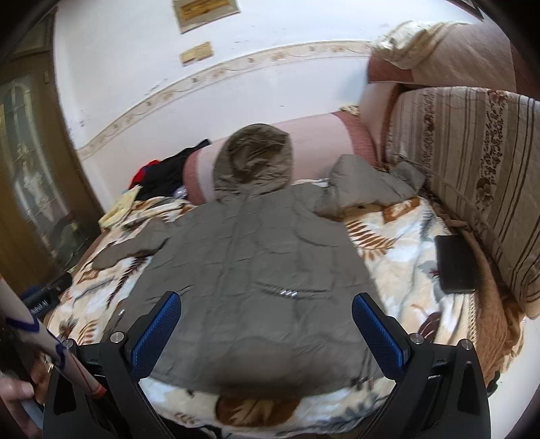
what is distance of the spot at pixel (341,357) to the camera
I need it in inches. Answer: About 8.0 inches.
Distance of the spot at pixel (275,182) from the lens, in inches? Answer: Depth: 25.8 inches.
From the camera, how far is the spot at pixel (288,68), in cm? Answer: 75.2 centimetres, roughly.
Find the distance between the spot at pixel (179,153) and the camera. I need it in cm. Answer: Approximately 95.9 centimetres.
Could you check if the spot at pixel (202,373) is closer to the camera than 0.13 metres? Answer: No
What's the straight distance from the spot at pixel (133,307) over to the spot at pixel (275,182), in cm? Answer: They're about 53.8 centimetres apart.
